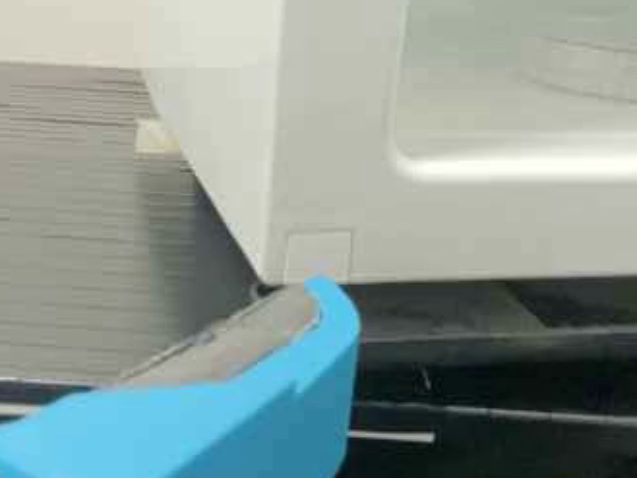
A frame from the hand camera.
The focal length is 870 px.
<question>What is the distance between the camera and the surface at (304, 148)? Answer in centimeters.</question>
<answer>Around 23.0 cm.</answer>
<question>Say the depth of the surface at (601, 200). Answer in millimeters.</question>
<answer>258 mm or so.</answer>
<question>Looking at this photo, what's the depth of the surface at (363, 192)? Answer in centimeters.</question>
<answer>The depth is 24.0 cm.</answer>
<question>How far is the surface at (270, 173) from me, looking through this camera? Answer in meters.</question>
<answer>The depth is 0.231 m.</answer>
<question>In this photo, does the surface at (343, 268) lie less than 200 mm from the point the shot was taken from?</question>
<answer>no</answer>
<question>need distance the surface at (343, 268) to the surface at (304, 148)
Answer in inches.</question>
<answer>Looks like 1.5 in.</answer>
